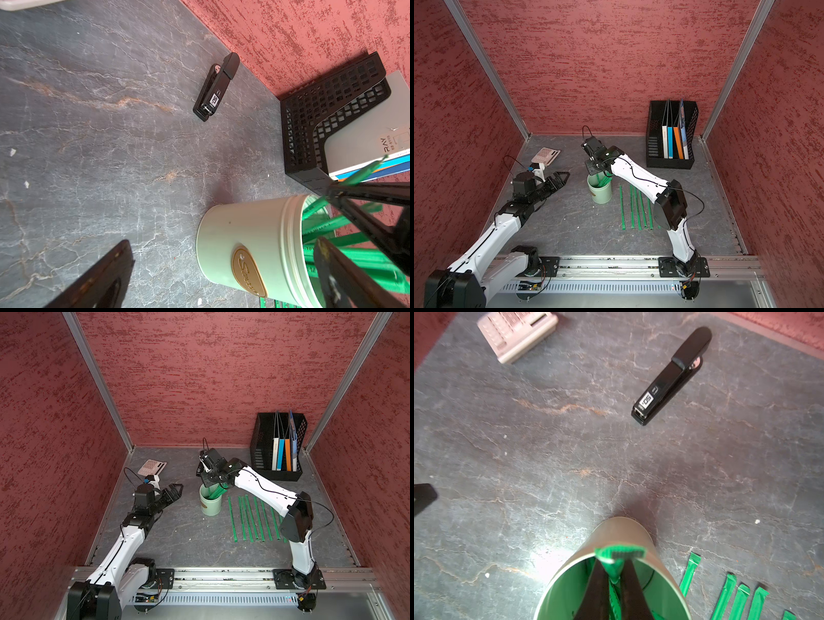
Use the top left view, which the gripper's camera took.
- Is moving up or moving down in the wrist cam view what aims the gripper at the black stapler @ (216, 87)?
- up
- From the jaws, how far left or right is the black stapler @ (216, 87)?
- left 0.4 inches
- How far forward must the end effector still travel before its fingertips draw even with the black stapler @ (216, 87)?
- 10.9 inches
